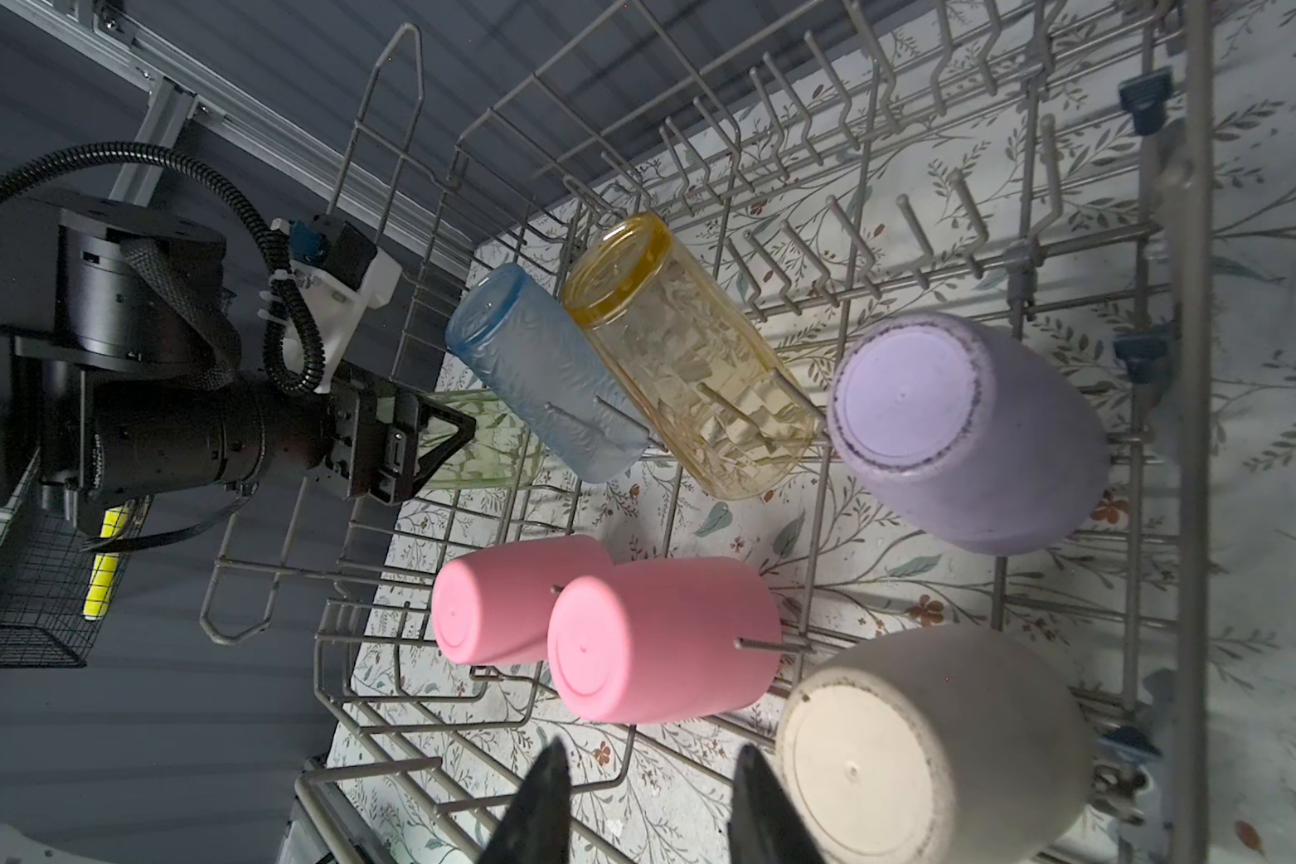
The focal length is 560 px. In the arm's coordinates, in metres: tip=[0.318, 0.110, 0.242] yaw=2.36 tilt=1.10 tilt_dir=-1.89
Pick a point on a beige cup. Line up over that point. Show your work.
Beige cup: at (935, 735)
Going straight down, the gripper lands at: (657, 776)
Gap right in the picture ~ 0.020 m
Gap up in the picture ~ 0.007 m
Picture right, in the arm's axes = (cos(yaw), sin(yaw)) = (cos(2.36), sin(2.36)) = (-0.710, 0.704)
Picture up, in the arm's axes = (-sin(yaw), cos(yaw)) = (-0.704, -0.710)
Move = gap right * picture right + gap up * picture up = 0.020 * (-0.710, 0.704) + 0.007 * (-0.704, -0.710) = (-0.019, 0.009) m
Target = tip + move = (0.318, 0.110) + (-0.019, 0.009) = (0.299, 0.119) m
Length of the move = sqrt((-0.019)**2 + 0.009**2) = 0.021 m
Lined up before the move (within 0.02 m)? 0.021 >= 0.02, so no
